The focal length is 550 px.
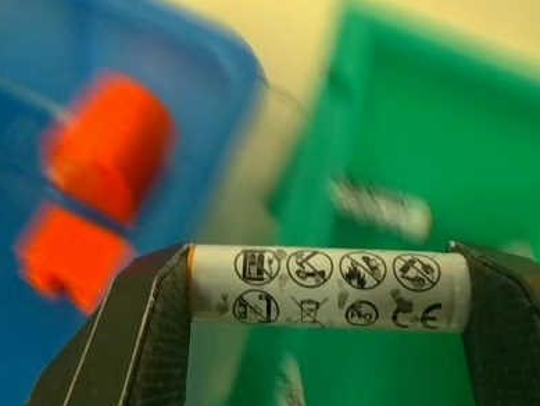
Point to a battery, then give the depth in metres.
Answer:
(332, 287), 0.092 metres

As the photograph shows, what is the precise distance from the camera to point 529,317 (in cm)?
7.1

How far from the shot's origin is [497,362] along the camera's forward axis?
7.9 centimetres

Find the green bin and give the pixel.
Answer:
[519, 167]

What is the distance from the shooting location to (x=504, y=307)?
0.078 metres

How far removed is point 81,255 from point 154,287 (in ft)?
0.352

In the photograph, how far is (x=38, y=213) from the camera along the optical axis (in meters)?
0.196

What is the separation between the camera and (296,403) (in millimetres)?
165

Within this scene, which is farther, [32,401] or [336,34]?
[336,34]

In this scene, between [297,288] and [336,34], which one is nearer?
[297,288]

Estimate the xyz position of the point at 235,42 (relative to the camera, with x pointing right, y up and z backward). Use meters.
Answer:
(-0.011, 0.052, -0.179)

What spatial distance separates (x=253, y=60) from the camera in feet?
0.592

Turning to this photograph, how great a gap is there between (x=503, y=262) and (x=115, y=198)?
0.135 m

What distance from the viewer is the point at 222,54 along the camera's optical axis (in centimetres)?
17.7

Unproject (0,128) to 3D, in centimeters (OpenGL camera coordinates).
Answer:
(-10.4, 2.9, -20.5)

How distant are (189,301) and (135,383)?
0.100 ft

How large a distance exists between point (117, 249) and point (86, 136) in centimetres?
3.8

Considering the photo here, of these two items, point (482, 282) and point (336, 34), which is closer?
point (482, 282)

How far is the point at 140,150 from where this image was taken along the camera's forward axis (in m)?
0.183
